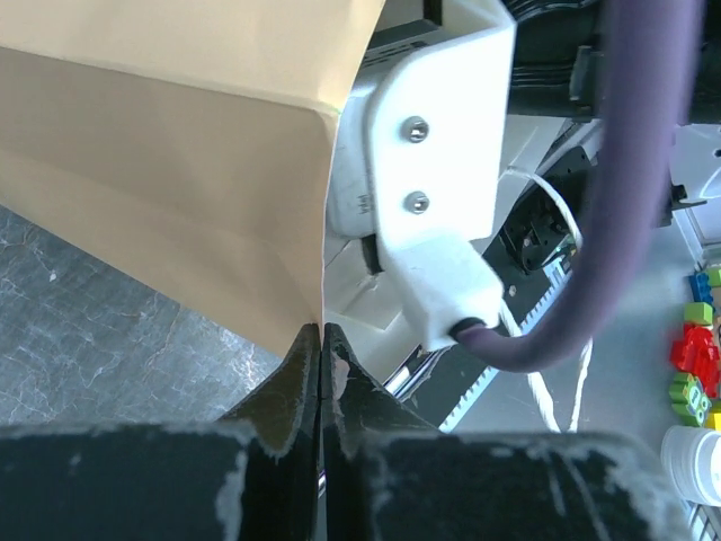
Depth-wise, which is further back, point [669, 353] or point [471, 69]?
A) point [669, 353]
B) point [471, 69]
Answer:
A
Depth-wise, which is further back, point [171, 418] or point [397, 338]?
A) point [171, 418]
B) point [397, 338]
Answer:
B
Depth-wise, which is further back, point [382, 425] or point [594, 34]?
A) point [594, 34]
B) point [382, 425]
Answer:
A
